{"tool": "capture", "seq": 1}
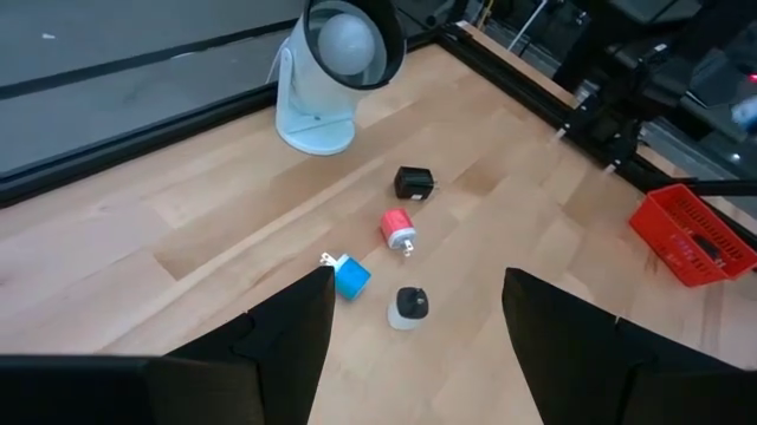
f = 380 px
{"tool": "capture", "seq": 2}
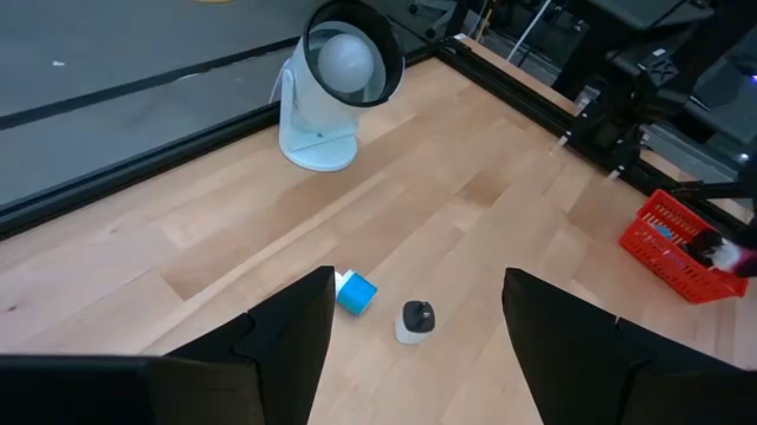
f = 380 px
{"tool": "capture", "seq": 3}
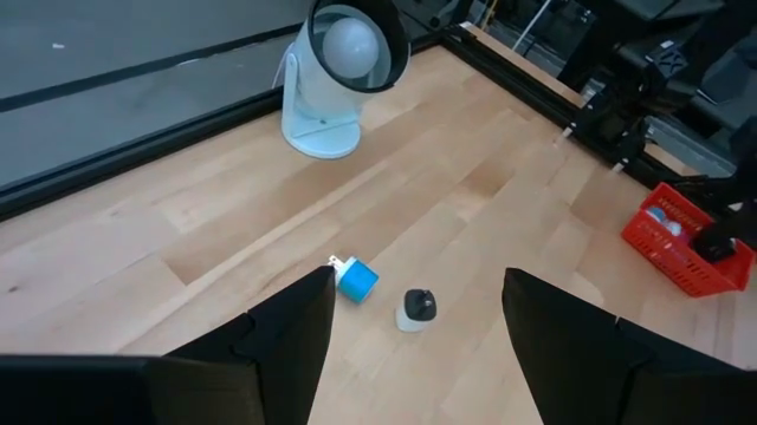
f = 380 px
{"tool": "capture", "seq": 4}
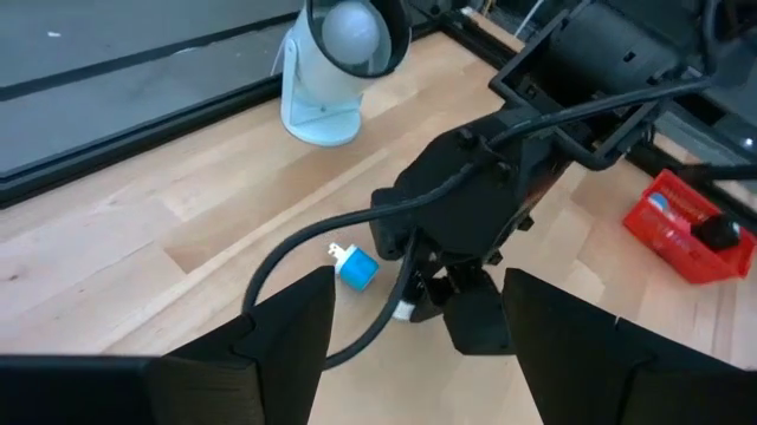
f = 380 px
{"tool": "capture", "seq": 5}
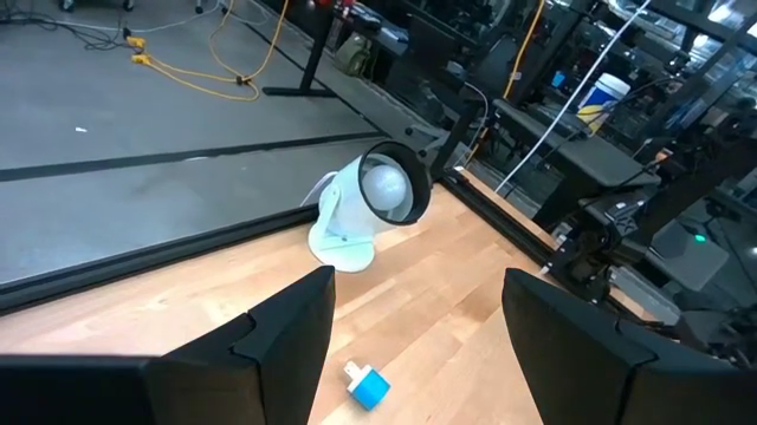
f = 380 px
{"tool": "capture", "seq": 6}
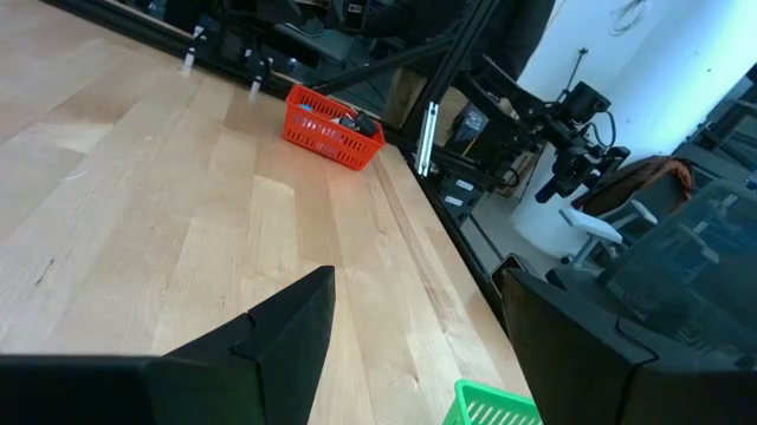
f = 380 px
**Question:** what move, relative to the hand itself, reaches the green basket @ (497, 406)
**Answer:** To get to the green basket @ (497, 406): 64 mm to the right, 144 mm down and 92 mm forward.

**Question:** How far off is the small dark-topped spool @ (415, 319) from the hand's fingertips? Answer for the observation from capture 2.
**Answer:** Roughly 256 mm.

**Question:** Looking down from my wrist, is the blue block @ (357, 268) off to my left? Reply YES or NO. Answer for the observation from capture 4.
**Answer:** YES.

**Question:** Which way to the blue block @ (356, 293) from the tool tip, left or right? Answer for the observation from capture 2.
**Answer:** Left!

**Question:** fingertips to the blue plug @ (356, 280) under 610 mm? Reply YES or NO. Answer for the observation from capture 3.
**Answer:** YES.

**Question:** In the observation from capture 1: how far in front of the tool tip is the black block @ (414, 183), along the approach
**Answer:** 359 mm along the approach axis.

